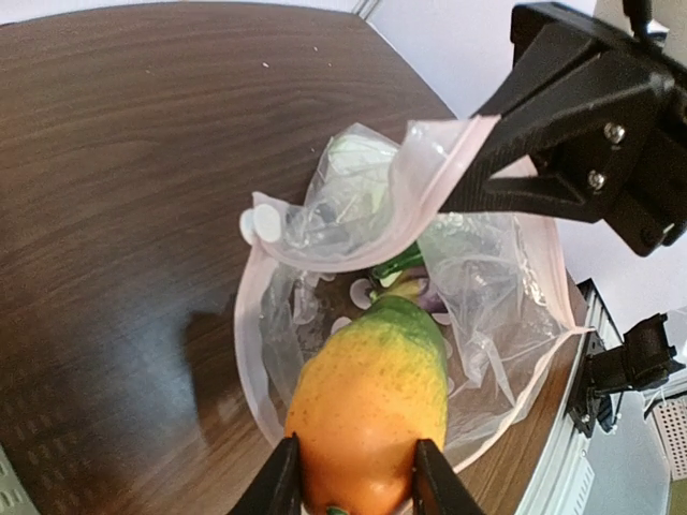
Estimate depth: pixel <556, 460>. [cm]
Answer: 33 centimeters from the camera.
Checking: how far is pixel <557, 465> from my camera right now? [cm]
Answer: Somewhere near 33 centimeters.
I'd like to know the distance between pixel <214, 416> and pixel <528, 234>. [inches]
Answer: About 8 inches apart.
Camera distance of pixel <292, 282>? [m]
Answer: Somewhere near 0.26 meters.
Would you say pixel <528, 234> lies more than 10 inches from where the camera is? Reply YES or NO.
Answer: NO.
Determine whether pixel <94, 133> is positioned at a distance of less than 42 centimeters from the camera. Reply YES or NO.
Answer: YES.
